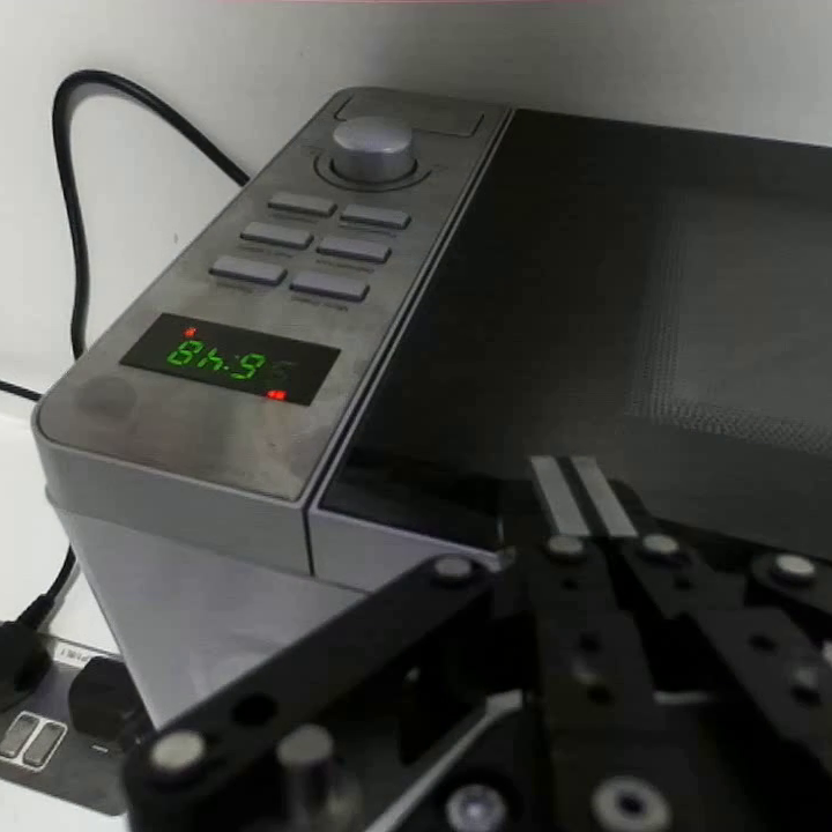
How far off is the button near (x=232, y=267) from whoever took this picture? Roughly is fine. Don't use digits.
two hundred forty-six millimetres
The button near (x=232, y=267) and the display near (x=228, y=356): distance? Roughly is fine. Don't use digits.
forty-two millimetres
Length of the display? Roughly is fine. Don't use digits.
fifty-four millimetres
